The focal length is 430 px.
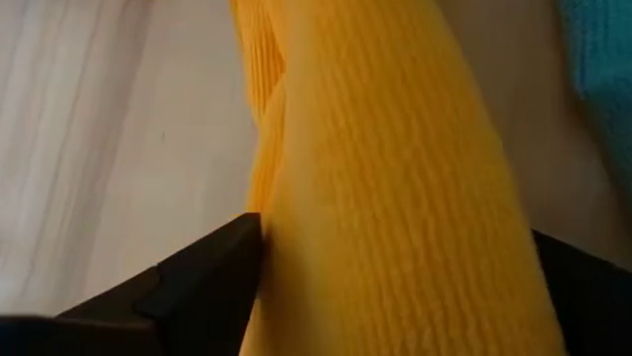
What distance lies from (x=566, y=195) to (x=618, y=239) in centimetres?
1.5

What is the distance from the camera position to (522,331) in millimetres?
67

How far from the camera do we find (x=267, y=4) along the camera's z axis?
5.44 inches

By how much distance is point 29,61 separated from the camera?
0.919 feet

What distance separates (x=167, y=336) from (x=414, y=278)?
3.7 cm

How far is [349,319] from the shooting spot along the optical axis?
7.3 centimetres

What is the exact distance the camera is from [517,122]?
11.5 centimetres

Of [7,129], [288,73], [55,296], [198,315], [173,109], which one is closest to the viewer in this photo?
[198,315]

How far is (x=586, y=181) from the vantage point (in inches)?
4.11

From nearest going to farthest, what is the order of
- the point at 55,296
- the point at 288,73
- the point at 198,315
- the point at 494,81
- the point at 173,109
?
1. the point at 198,315
2. the point at 288,73
3. the point at 494,81
4. the point at 173,109
5. the point at 55,296

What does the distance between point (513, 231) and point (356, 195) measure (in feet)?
0.09

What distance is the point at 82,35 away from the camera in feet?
0.82

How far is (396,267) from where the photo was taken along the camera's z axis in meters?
0.07

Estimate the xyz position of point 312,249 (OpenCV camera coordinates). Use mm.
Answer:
(0, 13, 80)

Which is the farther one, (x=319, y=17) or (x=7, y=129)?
(x=7, y=129)

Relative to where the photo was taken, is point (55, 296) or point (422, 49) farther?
point (55, 296)

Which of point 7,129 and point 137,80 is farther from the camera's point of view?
point 7,129

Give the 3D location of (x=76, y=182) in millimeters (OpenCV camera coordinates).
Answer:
(-124, 2, 229)

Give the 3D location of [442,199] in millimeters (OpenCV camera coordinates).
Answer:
(21, 4, 70)

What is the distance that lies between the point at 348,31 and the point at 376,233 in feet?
0.12

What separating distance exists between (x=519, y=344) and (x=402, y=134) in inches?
1.49

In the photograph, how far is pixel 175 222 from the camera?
18.4cm
